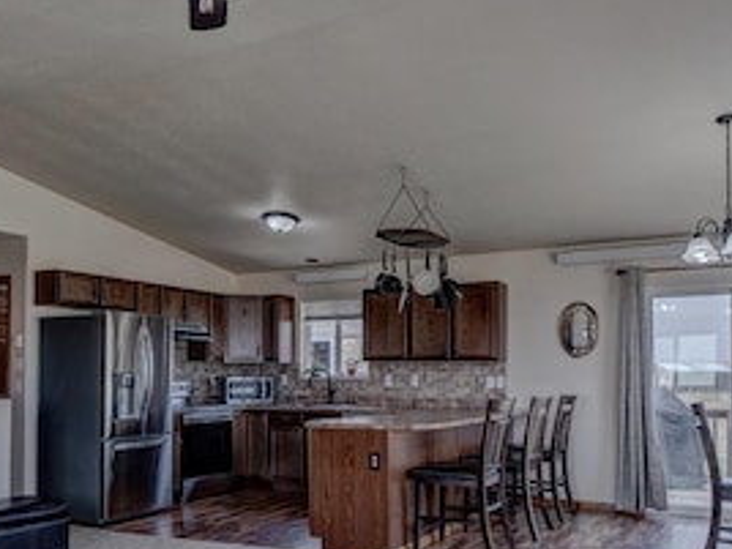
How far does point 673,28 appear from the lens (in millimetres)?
3672

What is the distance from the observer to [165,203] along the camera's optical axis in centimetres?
623

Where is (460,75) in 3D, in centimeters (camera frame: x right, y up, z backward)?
(47, 101, -416)

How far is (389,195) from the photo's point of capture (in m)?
5.89

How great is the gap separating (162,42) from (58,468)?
3.51 metres

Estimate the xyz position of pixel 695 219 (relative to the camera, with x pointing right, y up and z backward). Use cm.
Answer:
(240, 37, -594)

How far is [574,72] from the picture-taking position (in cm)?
409

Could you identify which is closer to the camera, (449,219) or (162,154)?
(162,154)

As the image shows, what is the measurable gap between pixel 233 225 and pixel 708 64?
399 cm

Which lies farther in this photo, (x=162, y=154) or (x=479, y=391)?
(x=479, y=391)

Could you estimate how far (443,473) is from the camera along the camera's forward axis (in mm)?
4920

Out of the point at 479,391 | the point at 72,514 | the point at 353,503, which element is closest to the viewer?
the point at 353,503

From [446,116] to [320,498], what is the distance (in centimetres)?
250

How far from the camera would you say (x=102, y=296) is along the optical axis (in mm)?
6158

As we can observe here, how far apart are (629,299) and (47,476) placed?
194 inches

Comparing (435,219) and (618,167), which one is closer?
(618,167)

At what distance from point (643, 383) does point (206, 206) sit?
3830mm

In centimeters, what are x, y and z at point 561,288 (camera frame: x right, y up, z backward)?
(169, -15, -691)

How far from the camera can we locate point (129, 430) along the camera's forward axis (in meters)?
5.83

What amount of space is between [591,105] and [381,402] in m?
4.09

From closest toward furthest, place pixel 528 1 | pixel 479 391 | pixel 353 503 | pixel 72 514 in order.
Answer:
pixel 528 1 < pixel 353 503 < pixel 72 514 < pixel 479 391

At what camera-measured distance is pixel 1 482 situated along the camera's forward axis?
5.30 meters

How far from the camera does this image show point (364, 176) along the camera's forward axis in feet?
18.1
